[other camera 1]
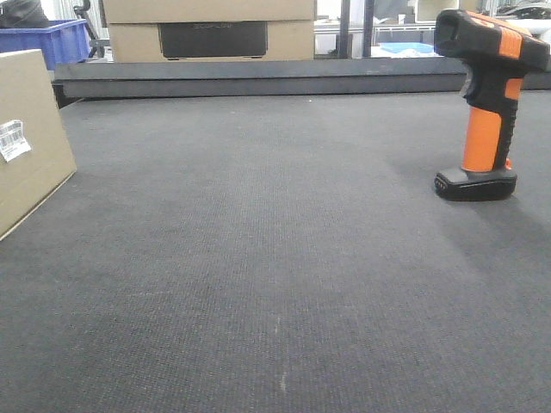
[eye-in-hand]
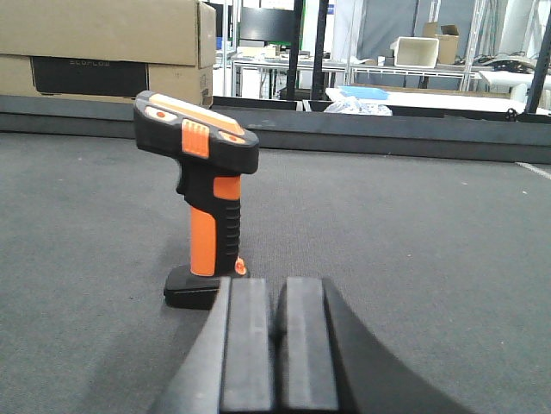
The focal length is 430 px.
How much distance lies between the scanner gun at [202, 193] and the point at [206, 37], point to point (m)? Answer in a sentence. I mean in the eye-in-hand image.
The 3D distance between the scanner gun at [202, 193] and the point at [206, 37] comes to 0.709 metres.

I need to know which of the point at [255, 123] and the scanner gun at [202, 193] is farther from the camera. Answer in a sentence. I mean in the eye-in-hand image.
Between the point at [255, 123] and the scanner gun at [202, 193], the one lying at greater depth is the point at [255, 123].

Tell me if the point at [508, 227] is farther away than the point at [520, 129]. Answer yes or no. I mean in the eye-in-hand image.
No.

